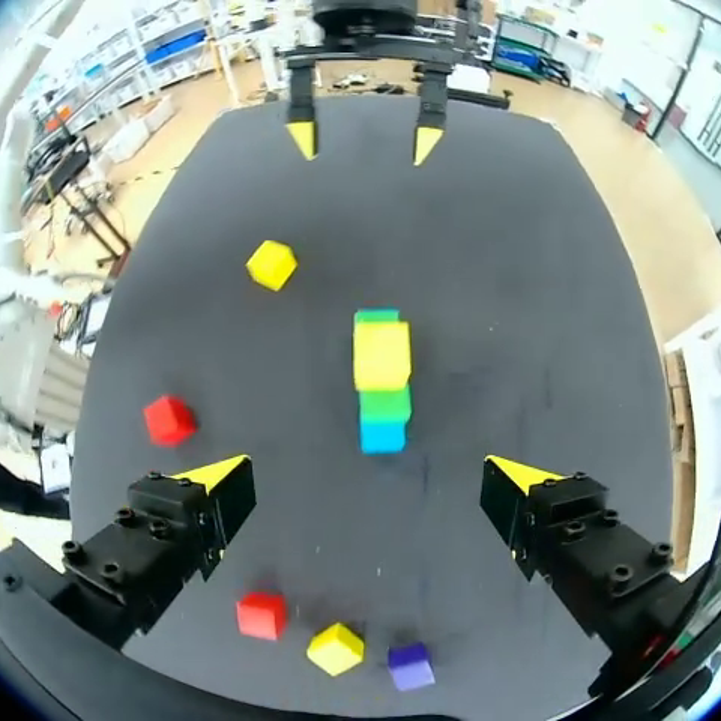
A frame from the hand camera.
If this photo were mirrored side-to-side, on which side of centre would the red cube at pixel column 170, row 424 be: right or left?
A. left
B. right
B
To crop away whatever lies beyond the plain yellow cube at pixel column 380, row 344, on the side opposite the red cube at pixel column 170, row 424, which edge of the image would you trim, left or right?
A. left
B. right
B
